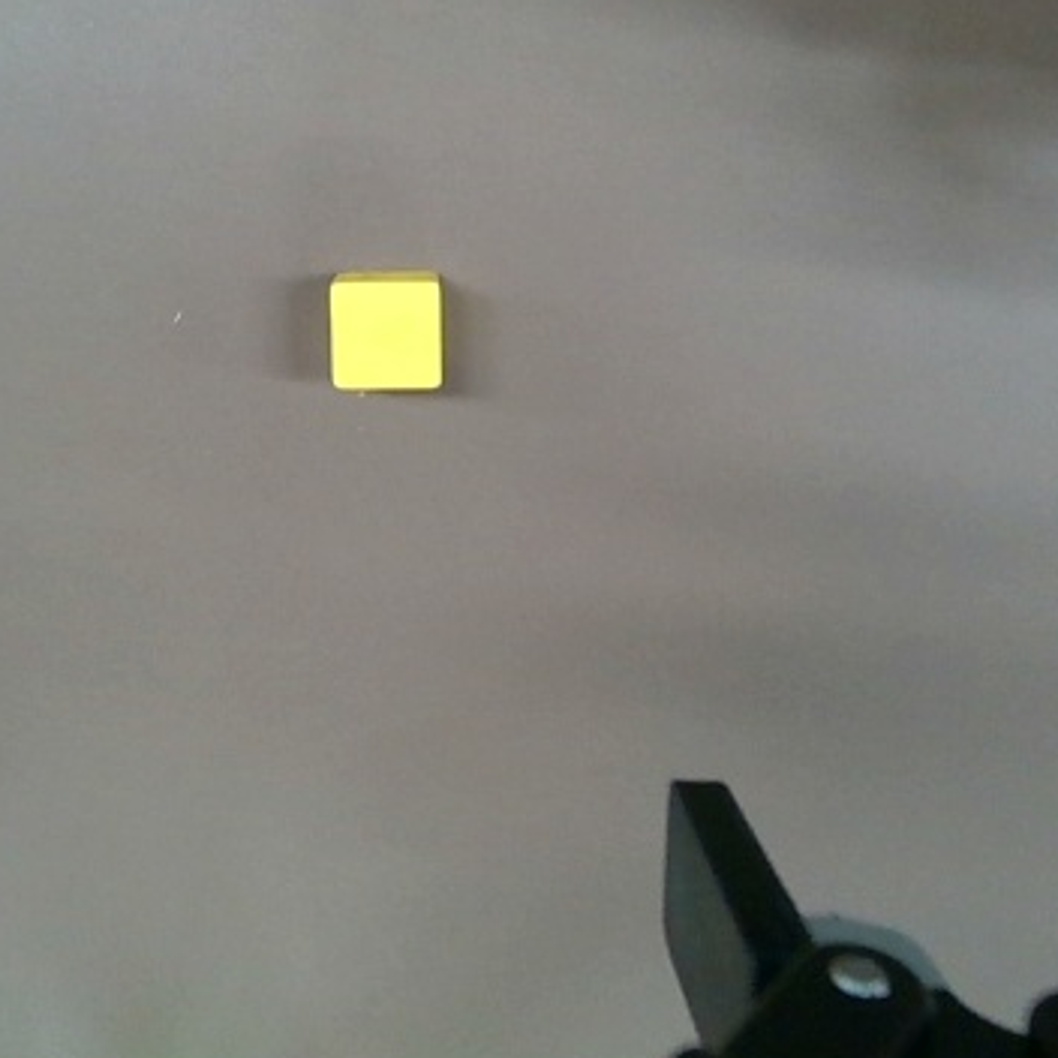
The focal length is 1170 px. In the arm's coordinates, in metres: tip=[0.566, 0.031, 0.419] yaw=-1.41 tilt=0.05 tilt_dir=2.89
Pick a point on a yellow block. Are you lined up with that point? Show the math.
Yellow block: pixel (389, 350)
Going straight down, the gripper lands at: (399, 382)
Offset right in the image ≈ -0.005 m
Offset up in the image ≈ 0.015 m
Image right, in the arm's axes = (cos(yaw), sin(yaw)) = (cos(-1.41), sin(-1.41)) = (0.160, -0.987)
Image up, in the arm's axes = (-sin(yaw), cos(yaw)) = (0.987, 0.160)
Move = offset right × image right + offset up × image up = -0.005 × (0.160, -0.987) + 0.015 × (0.987, 0.160) = (0.014, 0.007) m
New position = tip + move = (0.566, 0.031) + (0.014, 0.007) = (0.580, 0.038) m
Length of the move = √(0.014² + 0.007²) = 0.016 m
Lined up (within 0.02 m)? 0.016 < 0.02, so yes
